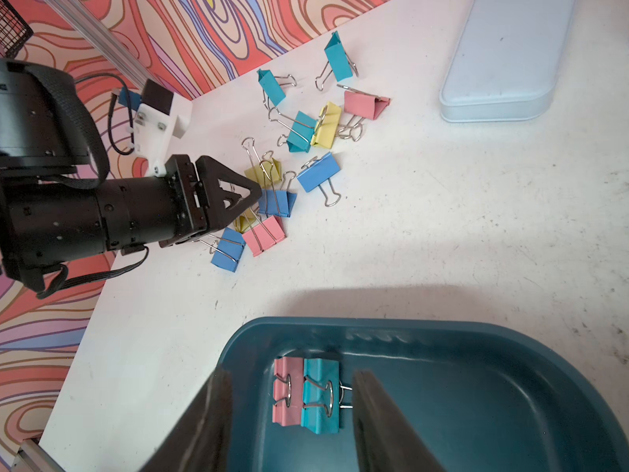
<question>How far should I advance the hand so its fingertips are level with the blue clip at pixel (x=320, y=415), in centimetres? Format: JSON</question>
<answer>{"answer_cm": 7}</answer>
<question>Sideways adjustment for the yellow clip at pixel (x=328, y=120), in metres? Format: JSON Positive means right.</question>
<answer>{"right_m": 0.04}</answer>
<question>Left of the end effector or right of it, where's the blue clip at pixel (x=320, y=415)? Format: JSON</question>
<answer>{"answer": "right"}</answer>
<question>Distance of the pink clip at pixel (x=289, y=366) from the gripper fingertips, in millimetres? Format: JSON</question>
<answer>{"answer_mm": 160}</answer>
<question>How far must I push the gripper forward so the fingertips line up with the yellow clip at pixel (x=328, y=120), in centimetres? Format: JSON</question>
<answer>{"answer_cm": 32}</answer>
